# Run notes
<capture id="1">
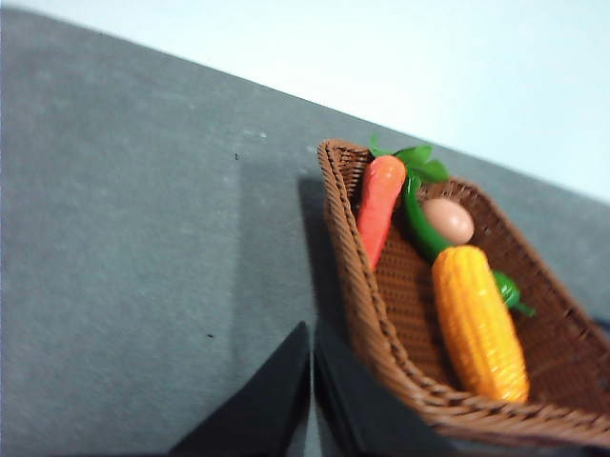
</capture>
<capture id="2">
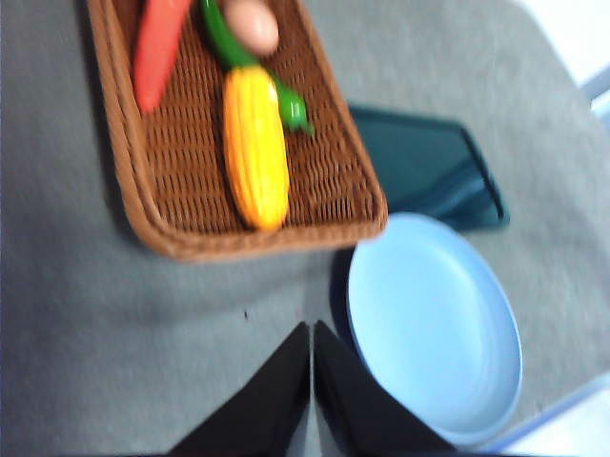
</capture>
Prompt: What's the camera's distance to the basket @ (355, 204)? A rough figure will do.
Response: 14 inches

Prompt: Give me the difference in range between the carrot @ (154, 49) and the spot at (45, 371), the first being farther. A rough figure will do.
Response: 4 inches

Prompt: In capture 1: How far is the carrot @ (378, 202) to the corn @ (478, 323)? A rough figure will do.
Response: 6 inches

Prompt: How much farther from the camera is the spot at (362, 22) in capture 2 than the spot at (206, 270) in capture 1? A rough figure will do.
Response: 11 inches

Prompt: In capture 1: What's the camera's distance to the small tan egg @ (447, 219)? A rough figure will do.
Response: 17 inches

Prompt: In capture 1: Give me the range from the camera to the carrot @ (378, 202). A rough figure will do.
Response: 15 inches

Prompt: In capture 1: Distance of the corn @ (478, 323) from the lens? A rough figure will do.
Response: 11 inches

